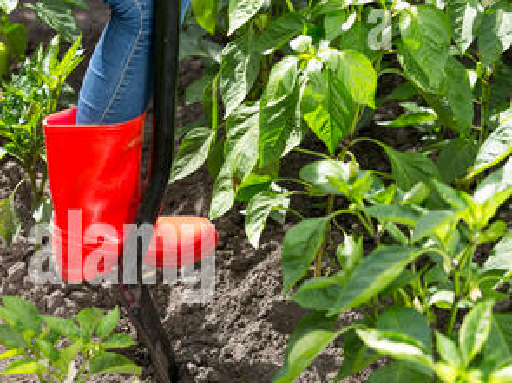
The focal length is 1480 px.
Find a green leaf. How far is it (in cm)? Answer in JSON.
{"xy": [374, 276], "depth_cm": 157.0}
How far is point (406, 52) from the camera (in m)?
1.927
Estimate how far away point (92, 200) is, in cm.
192.6
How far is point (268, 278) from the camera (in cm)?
211.2
